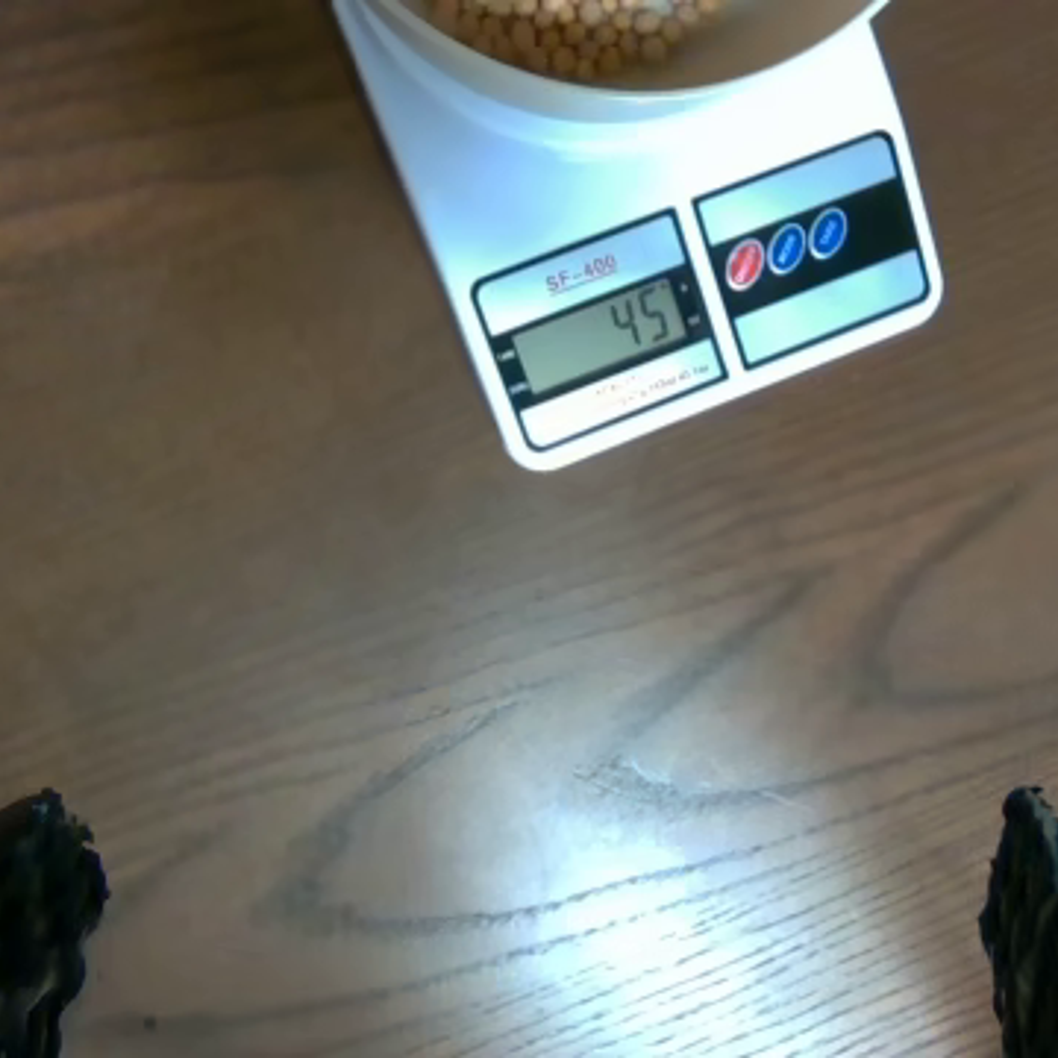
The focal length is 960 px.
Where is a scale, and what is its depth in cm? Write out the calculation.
Pixel: (706, 295)
Edge pixels: (427, 243), (883, 63)
Span in the image = √((883 − 427)² + (243 − 63)²) = 490 px
True span ≈ 15.1 cm
Distance = focal length × true span / span in the image = 960 × 15.1 / 490 = 29.6 cm
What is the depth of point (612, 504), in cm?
31.5
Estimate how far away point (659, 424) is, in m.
0.30
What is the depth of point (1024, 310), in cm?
32.6
